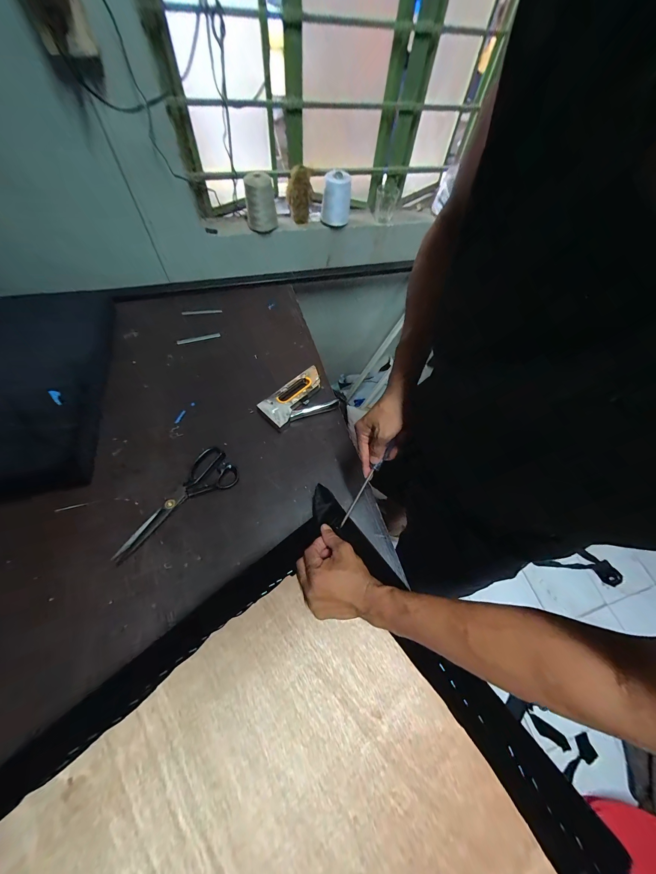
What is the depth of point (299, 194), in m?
0.737
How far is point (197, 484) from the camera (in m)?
0.516
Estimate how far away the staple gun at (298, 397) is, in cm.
64.9
